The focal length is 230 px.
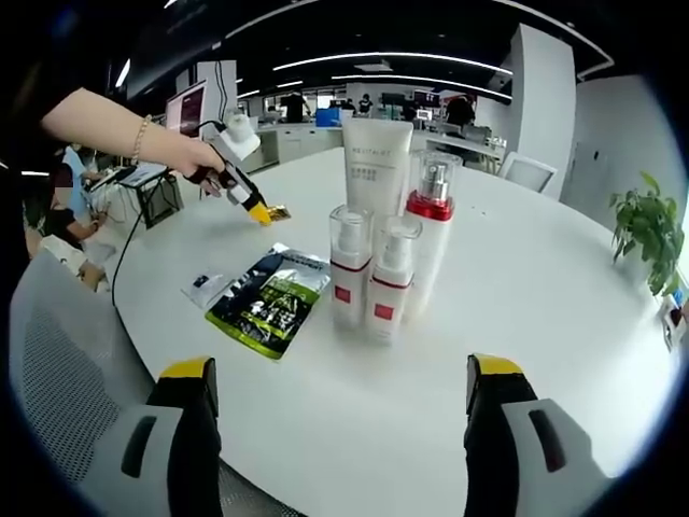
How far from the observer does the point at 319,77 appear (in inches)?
163.87

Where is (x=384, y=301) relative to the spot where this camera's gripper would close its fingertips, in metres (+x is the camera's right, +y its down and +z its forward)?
(0.022, -0.024, 0.042)

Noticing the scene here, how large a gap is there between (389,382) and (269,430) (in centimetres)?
11.0

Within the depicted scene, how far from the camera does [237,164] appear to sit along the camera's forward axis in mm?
332

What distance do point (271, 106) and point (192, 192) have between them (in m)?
4.078

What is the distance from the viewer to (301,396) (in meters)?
0.165

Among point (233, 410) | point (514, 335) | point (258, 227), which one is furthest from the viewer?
point (258, 227)

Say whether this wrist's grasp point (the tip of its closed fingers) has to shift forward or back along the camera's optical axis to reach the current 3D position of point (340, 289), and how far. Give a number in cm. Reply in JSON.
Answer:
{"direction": "forward", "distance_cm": 6.1}

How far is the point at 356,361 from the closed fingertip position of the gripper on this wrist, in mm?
78

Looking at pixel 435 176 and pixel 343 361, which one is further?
pixel 343 361

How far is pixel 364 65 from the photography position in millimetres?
3797

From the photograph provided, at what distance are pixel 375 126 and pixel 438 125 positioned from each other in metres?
4.006

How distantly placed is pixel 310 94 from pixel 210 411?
238.46 inches

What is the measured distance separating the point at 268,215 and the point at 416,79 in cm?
591.7

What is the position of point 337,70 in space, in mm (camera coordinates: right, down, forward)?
(-92, -4487, 4039)

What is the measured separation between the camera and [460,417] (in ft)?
0.458

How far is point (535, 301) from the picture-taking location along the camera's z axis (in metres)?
0.237

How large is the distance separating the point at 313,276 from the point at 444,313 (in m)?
0.165

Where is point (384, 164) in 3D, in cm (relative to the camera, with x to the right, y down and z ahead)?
(3.5, -7.6, 16.9)

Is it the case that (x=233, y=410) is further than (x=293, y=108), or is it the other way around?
(x=293, y=108)

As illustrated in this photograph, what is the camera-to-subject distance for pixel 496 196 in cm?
58.1

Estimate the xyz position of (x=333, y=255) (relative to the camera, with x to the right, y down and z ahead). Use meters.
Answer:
(-0.006, -0.003, 0.178)

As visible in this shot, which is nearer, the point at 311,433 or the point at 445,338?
the point at 311,433

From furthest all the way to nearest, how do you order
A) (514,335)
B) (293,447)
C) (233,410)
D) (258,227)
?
(258,227)
(514,335)
(233,410)
(293,447)

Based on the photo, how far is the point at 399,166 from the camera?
165mm

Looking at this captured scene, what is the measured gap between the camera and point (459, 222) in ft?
1.378

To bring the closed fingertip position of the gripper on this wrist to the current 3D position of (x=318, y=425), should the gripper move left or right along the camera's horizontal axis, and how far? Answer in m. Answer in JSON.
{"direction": "left", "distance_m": 0.030}
